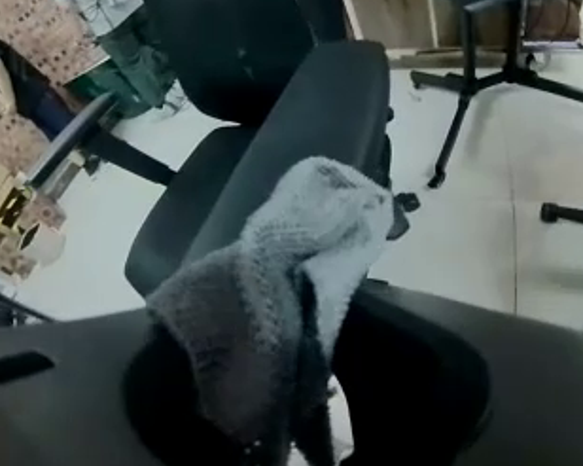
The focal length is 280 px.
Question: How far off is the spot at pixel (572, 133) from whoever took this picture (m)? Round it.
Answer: 0.75 m.

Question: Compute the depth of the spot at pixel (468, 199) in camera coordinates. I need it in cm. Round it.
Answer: 88 cm.

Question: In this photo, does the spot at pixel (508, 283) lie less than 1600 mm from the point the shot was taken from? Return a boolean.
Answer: True

